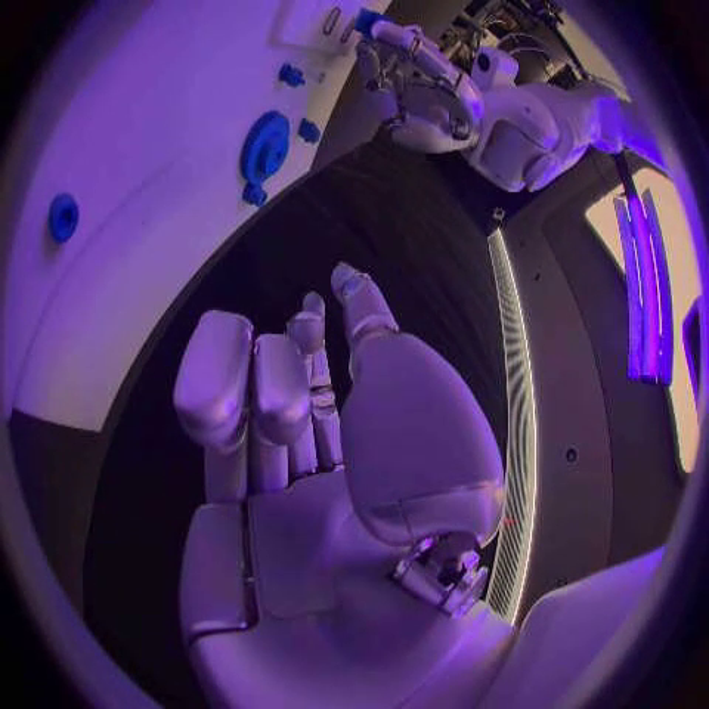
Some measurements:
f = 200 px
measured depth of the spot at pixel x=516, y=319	1.41 m
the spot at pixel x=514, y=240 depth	1.74 m
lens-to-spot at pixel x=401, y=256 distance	1.03 m
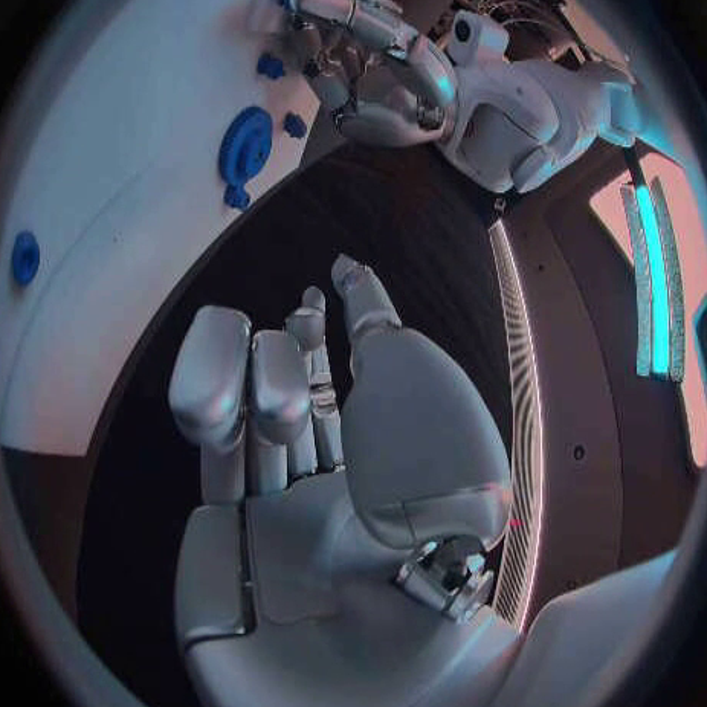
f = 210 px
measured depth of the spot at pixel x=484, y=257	1.74 m
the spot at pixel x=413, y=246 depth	1.11 m
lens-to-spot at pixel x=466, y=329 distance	1.18 m
